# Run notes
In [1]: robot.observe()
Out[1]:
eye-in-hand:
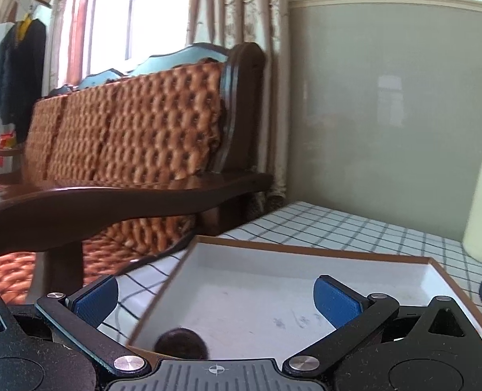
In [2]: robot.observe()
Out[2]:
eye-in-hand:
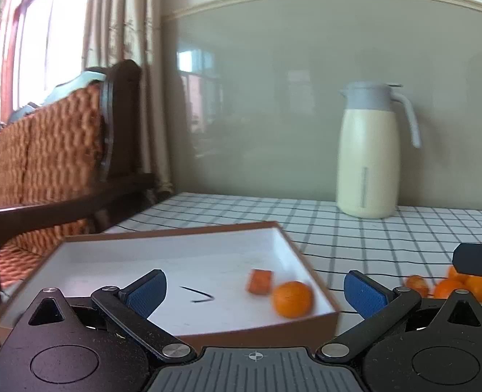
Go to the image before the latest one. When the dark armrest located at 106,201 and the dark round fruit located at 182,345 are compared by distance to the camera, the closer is the dark round fruit.
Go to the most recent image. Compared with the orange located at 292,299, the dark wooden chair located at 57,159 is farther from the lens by 46 cm.
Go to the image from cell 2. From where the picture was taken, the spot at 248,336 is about 18 cm away.
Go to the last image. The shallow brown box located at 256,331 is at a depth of 18 cm.
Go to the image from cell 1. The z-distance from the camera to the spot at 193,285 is 34 cm.
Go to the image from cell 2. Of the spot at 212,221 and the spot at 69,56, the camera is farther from the spot at 69,56.
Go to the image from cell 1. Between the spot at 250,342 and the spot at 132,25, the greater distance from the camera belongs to the spot at 132,25.
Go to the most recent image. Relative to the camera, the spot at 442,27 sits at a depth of 43 cm.
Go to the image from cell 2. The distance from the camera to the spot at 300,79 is 61 cm.
